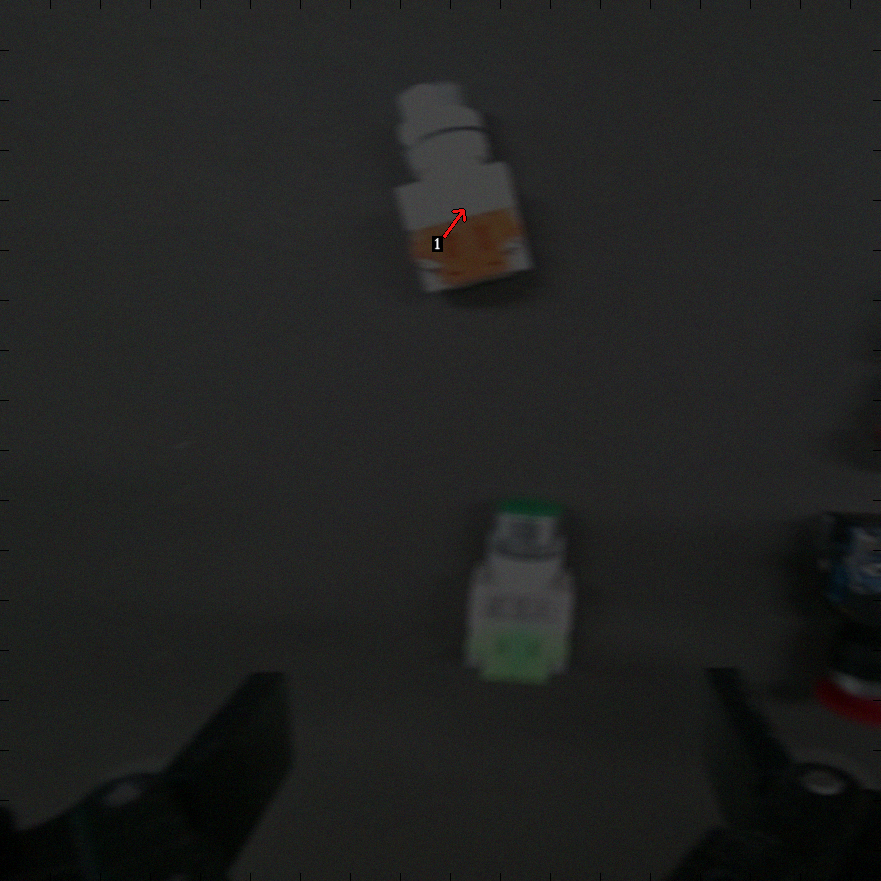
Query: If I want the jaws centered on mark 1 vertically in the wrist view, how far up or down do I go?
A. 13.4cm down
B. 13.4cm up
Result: B. 13.4cm up
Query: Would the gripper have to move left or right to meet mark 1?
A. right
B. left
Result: B. left
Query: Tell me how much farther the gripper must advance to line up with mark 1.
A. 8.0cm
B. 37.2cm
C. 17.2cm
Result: A. 8.0cm
